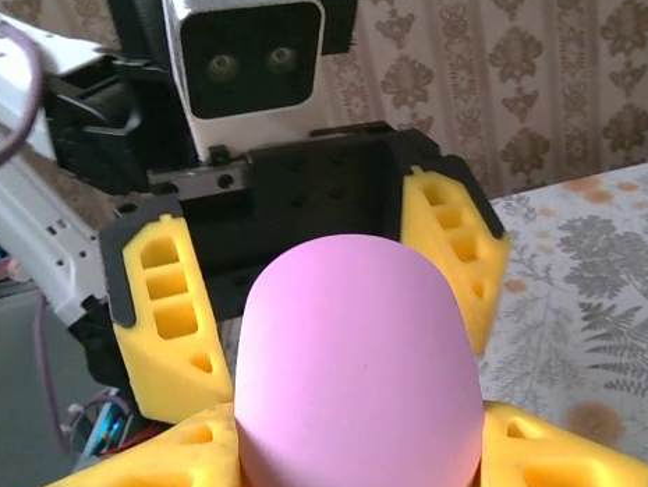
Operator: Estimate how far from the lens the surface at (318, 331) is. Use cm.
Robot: 8.9 centimetres
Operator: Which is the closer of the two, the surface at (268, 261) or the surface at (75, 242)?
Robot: The surface at (268, 261)
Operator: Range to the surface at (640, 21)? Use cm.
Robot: 64.8 centimetres
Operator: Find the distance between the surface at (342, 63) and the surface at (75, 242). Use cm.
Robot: 40.0 centimetres
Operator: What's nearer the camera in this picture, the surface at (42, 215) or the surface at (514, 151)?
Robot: The surface at (42, 215)
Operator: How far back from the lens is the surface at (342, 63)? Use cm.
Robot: 68.4 centimetres
